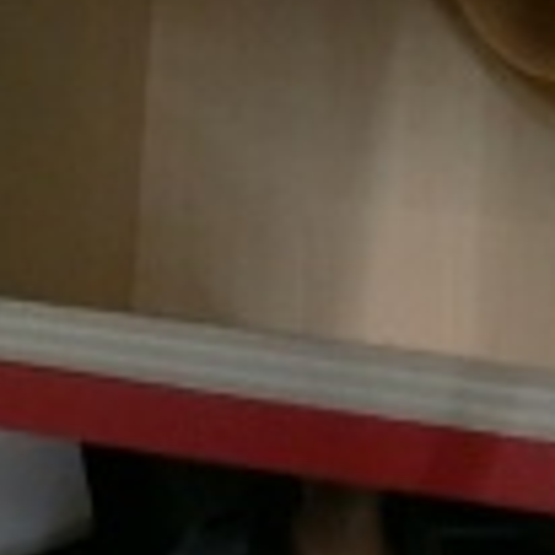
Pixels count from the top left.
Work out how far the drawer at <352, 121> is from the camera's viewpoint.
~18.5 cm.
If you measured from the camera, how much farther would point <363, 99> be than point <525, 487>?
~9.4 cm.
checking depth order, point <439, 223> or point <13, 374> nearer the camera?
Point <13, 374>.
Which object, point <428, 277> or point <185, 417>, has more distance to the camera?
Point <428, 277>.
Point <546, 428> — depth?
~9.1 cm.
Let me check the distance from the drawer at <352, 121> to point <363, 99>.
~0.4 cm.
